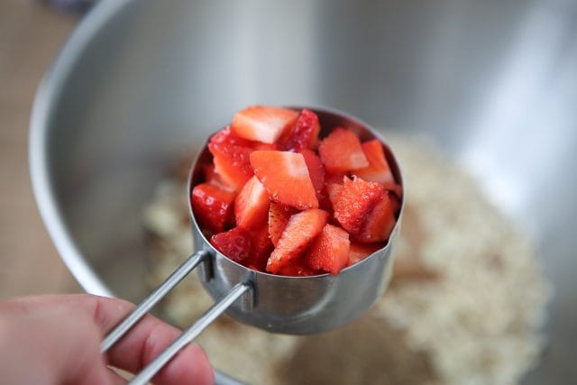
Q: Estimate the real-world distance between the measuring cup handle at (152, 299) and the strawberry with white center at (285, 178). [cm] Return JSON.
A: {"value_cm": 5.8}
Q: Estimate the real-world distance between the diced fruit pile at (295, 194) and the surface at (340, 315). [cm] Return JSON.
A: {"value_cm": 5.3}
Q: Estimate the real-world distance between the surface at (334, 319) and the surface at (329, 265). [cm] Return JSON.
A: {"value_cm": 4.1}
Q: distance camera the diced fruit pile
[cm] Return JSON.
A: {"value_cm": 31.9}
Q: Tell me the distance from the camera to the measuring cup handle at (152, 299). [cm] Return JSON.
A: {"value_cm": 31.2}
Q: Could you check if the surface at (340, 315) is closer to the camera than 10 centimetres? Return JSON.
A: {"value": false}
